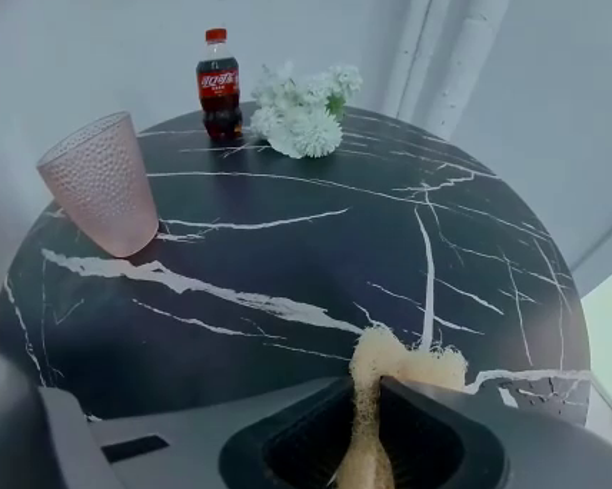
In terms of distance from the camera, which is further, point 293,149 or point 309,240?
point 293,149

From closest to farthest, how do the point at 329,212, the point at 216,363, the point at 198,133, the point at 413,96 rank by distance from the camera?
1. the point at 216,363
2. the point at 329,212
3. the point at 198,133
4. the point at 413,96

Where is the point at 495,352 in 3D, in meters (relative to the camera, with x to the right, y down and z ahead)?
(0.130, 0.075, 0.101)

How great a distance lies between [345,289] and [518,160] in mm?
708

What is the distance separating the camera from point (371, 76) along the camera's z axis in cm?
68.8

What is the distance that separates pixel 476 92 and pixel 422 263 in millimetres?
634

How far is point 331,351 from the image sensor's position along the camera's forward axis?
0.383ft

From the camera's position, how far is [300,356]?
0.116m

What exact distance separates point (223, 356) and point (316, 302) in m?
0.066

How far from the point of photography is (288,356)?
0.381ft

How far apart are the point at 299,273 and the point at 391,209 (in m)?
0.122

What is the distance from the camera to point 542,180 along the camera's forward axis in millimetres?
384

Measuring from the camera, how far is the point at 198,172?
0.267 m

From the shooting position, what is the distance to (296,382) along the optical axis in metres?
0.106

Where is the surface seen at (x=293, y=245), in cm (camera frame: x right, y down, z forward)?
(-1.0, 0.0, 17.7)

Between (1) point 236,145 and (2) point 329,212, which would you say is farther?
(1) point 236,145

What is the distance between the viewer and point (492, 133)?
461 mm

